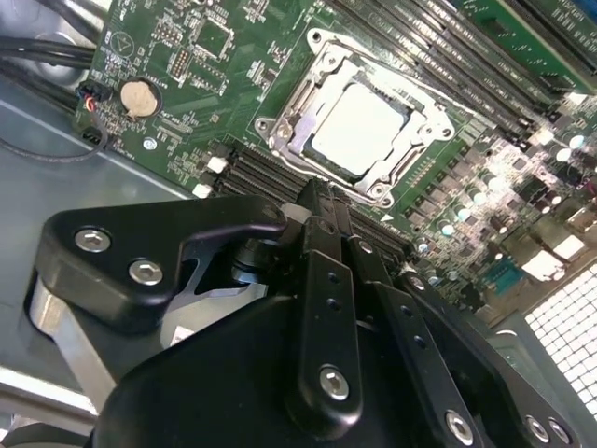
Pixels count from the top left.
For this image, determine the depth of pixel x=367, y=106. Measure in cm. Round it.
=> 20 cm
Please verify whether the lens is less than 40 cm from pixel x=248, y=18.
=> yes
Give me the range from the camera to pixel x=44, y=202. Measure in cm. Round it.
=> 17 cm
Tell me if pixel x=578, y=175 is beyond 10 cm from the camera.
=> yes
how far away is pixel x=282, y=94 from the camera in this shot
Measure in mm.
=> 209 mm
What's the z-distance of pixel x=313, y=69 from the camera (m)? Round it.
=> 0.20 m
